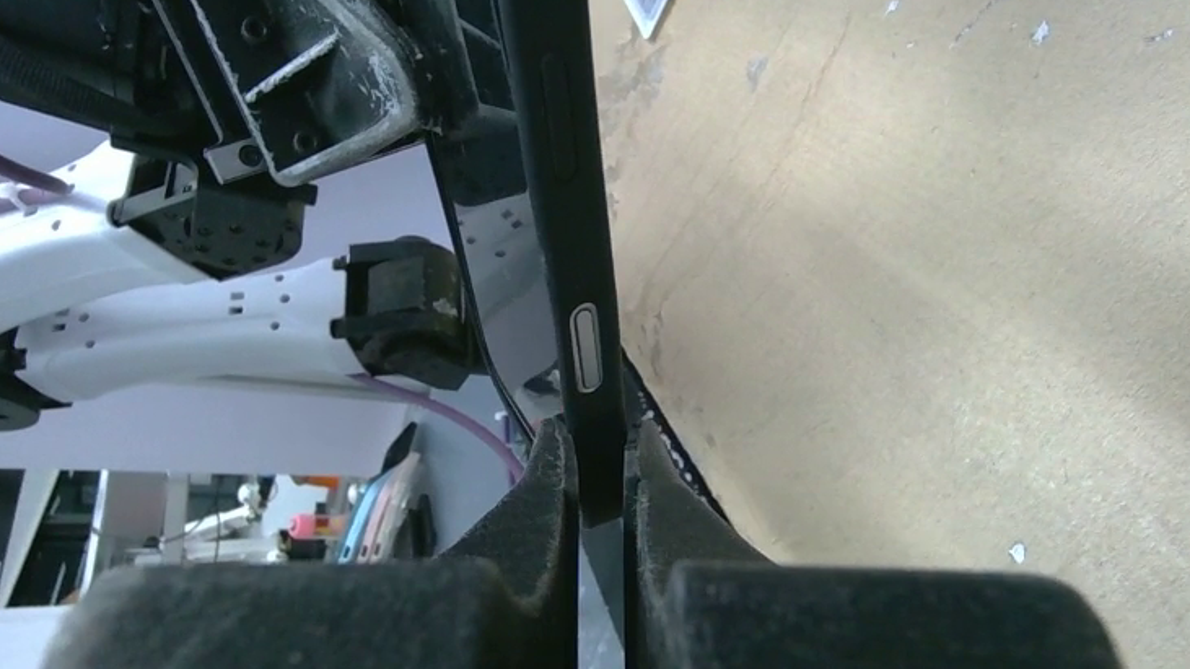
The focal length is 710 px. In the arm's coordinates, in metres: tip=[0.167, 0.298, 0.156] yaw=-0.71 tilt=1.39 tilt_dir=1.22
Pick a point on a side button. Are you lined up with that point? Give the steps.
Side button: pixel (588, 347)
Going straight down, the gripper lands at: (1031, 470)
Error right in the picture ≈ 0.037 m, ignoring height (the point only appears left of the landing spot because of the viewpoint)
Error up in the picture ≈ 0.006 m
Picture right, in the arm's axes = (cos(yaw), sin(yaw)) = (cos(-0.71), sin(-0.71)) = (0.758, -0.652)
Picture up, in the arm's axes = (-sin(yaw), cos(yaw)) = (0.652, 0.758)
Move = error right * picture right + error up * picture up = 0.037 * (0.758, -0.652) + 0.006 * (0.652, 0.758) = (0.032, -0.020) m
New position = tip + move = (0.167, 0.298) + (0.032, -0.020) = (0.199, 0.278) m
Length of the move = sqrt(0.032^2 + (-0.020)^2) = 0.038 m
Lined up (within 0.02 m)? 0.038 >= 0.02, so no
